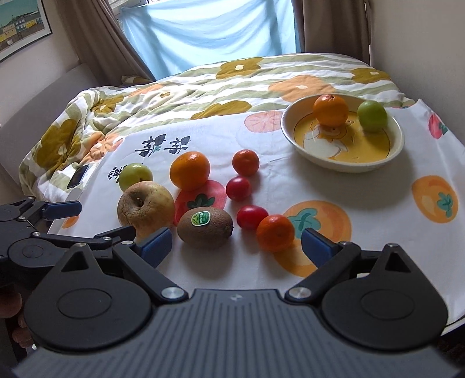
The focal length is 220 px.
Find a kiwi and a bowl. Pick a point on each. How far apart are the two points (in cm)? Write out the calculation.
Kiwi: pixel (212, 231), depth ≈ 21.6 cm
Bowl: pixel (344, 149), depth ≈ 29.1 cm
Gap across the image ≈ 21.1 cm
Depth gap = 29.1 - 21.6 = 7.5 cm
Distance = √(gap across the image² + depth gap²) = √(21.1² + 7.5²) = 22.4 cm
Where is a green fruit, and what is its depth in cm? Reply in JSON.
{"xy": [136, 172], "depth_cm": 29.7}
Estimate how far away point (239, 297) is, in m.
0.06
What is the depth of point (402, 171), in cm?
24.5
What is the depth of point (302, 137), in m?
0.33
